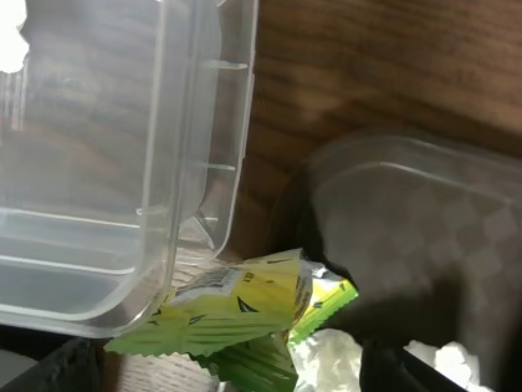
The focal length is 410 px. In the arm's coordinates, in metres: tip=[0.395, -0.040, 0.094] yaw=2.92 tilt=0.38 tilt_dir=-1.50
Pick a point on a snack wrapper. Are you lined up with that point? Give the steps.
Snack wrapper: pixel (252, 306)
Spot straight below the gripper: (220, 359)
Gap right in the image ≈ 0.007 m
Gap up in the image ≈ 0.012 m
Image right, in the arm's axes = (cos(yaw), sin(yaw)) = (cos(2.92), sin(2.92)) = (-0.976, 0.220)
Image up, in the arm's axes = (-sin(yaw), cos(yaw)) = (-0.220, -0.976)
Move = gap right × image right + gap up × image up = 0.007 × (-0.976, 0.220) + 0.012 × (-0.220, -0.976) = (-0.009, -0.010) m
Target = tip + move = (0.395, -0.040) + (-0.009, -0.010) = (0.386, -0.050) m
Distance to move = √((-0.009)² + (-0.010)²) = 0.013 m
Lined up (within 0.02 m)? 0.013 < 0.02, so yes
